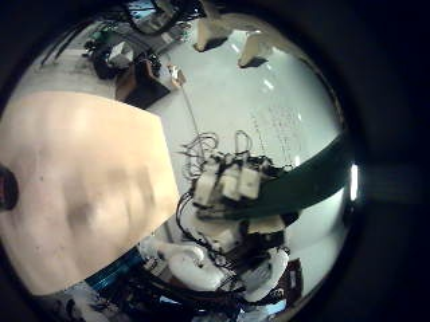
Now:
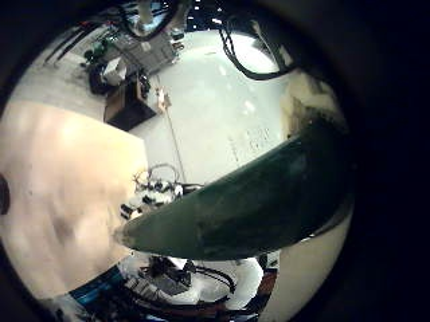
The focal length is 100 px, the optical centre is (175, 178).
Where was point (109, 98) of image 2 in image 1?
[119, 81]
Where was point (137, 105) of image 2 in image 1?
[149, 83]
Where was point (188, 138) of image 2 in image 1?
[207, 115]
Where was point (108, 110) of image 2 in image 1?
[119, 92]
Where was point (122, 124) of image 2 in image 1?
[136, 105]
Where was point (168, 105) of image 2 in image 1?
[183, 81]
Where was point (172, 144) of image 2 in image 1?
[190, 122]
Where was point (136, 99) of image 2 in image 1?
[148, 78]
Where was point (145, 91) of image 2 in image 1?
[157, 70]
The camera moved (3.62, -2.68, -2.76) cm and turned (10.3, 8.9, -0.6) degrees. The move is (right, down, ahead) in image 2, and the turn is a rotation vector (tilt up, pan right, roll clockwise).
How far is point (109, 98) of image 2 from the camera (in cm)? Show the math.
Match in image 1: (119, 81)
Lens distortion: too large to triangulate
Estimated depth ≈ 119.6 cm
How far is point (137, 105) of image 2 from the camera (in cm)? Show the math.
Match in image 1: (149, 83)
Lens distortion: too large to triangulate
Estimated depth ≈ 105.3 cm
